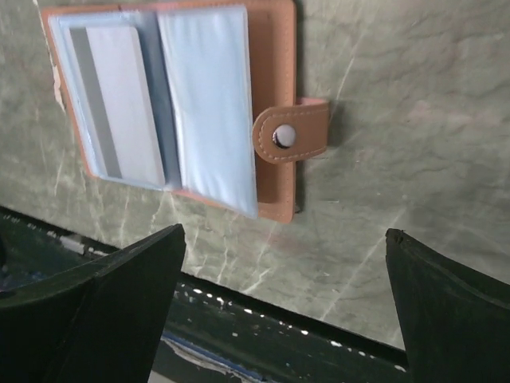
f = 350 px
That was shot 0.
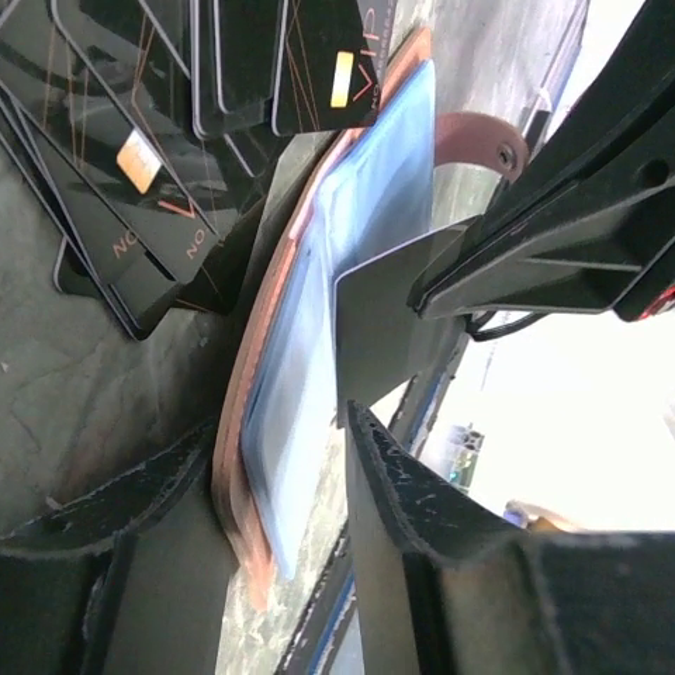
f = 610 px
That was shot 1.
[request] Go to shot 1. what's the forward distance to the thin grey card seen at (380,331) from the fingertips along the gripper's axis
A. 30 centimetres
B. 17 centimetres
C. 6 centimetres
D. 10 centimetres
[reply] C. 6 centimetres
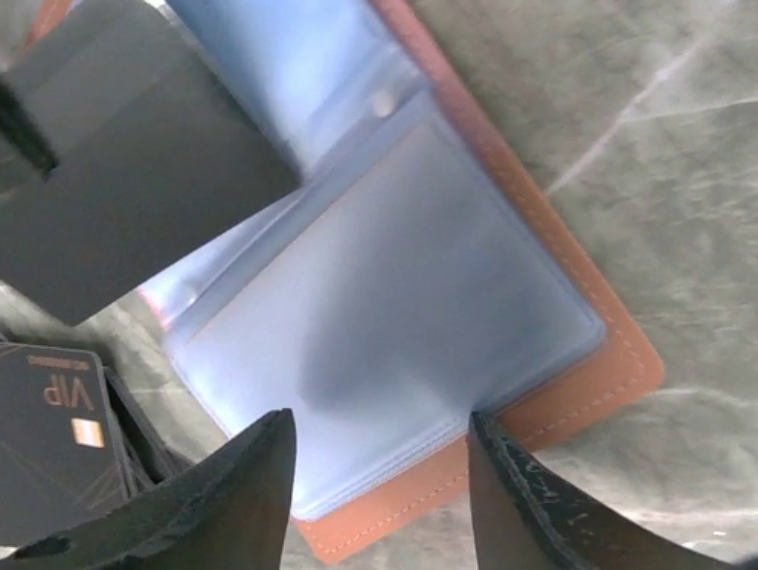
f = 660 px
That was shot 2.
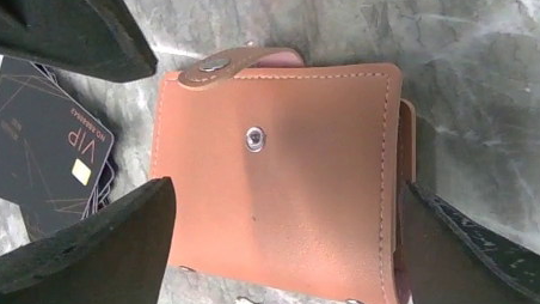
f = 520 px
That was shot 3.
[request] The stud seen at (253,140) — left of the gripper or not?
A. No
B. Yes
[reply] B. Yes
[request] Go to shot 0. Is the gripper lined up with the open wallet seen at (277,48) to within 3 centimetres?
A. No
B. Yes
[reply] A. No
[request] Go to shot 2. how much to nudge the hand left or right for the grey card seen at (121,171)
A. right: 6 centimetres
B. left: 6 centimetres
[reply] B. left: 6 centimetres
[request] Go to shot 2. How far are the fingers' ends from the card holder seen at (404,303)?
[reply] 3 centimetres.
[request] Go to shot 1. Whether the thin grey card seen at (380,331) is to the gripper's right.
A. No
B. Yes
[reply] B. Yes
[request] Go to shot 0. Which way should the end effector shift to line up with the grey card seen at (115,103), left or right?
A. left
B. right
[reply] A. left
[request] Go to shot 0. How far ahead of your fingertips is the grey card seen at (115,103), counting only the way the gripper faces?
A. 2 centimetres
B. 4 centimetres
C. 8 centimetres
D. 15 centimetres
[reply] C. 8 centimetres
